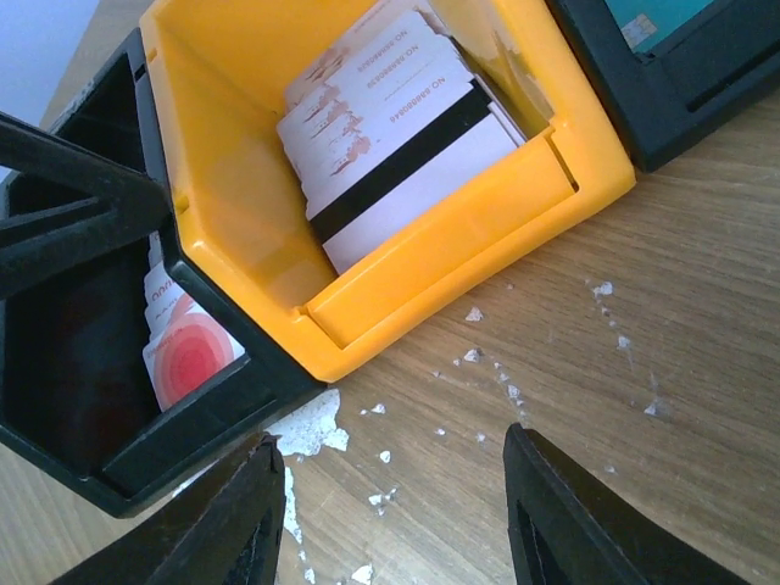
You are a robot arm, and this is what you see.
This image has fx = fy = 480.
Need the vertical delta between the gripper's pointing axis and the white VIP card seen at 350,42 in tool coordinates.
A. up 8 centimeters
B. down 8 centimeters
A
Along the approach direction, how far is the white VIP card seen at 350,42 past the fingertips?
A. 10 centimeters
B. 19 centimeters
B
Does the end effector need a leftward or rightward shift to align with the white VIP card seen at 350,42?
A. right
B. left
B
